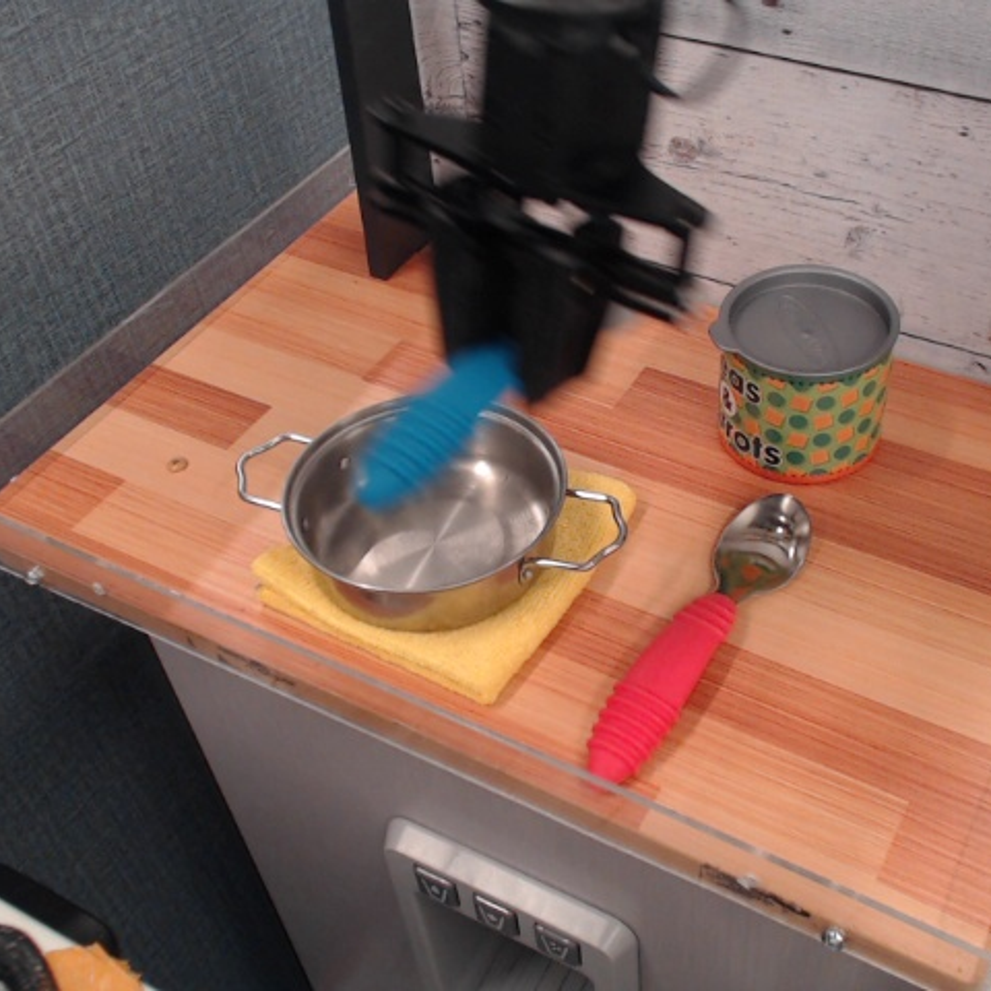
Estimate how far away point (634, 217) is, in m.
0.318
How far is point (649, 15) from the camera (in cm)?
32.5
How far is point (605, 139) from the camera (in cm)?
33.1
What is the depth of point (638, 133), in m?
0.347
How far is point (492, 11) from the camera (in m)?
0.298
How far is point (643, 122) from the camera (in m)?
0.346
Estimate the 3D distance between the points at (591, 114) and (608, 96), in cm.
0.8
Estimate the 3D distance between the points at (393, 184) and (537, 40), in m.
0.072
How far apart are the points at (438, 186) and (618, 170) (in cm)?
5.5
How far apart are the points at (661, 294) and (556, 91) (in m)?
0.057
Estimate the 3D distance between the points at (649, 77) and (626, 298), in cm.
6.1
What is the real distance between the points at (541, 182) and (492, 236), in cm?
3.0
